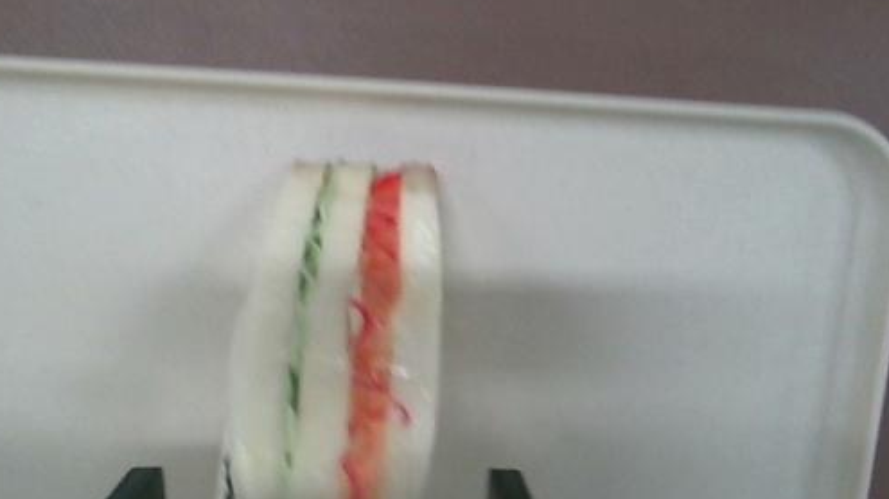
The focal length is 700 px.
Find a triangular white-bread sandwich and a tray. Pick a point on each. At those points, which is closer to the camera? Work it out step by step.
Triangular white-bread sandwich: pixel (334, 352), depth ≈ 15.3 cm
Tray: pixel (31, 232), depth ≈ 22.1 cm
Compare the depths: 15.3 < 22.1
Closer to the camera: triangular white-bread sandwich
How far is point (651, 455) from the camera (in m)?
0.24
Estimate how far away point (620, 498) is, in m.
0.24
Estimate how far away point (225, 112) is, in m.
0.22
